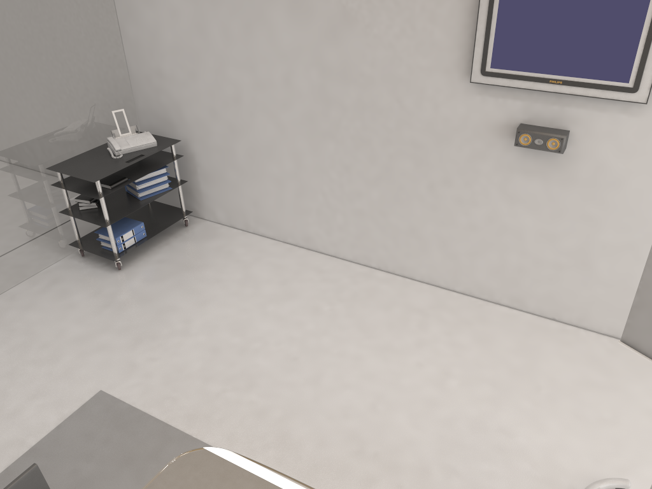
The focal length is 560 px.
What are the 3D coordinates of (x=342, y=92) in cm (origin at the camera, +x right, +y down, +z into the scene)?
(12, -112, 415)

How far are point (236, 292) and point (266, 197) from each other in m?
0.97

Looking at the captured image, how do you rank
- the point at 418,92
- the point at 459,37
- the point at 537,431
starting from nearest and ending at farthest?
1. the point at 537,431
2. the point at 459,37
3. the point at 418,92

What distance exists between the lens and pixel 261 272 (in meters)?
4.76

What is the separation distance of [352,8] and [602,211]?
2.12 m

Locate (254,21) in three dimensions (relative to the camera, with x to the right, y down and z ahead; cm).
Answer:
(-54, -167, 424)

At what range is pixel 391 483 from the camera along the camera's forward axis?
302cm

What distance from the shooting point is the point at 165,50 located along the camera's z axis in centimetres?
481

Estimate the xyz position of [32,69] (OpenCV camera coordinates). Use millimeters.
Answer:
(-2253, -1340, 4330)

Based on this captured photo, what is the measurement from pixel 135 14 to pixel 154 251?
6.69 feet

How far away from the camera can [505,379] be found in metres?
3.65

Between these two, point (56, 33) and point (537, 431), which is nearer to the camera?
point (537, 431)

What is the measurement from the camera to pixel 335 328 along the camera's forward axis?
13.5ft

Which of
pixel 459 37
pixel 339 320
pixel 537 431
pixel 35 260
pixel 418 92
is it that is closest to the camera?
pixel 537 431

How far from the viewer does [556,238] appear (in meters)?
3.85

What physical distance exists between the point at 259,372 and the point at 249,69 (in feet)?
7.72

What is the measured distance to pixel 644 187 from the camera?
11.2 ft

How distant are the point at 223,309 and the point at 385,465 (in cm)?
180

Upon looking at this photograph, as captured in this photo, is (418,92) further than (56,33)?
No

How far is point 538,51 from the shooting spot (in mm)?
3310

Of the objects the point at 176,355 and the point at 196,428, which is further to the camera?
the point at 176,355

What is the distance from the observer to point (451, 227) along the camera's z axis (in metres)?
4.22

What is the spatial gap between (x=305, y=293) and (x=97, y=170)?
1.94 m
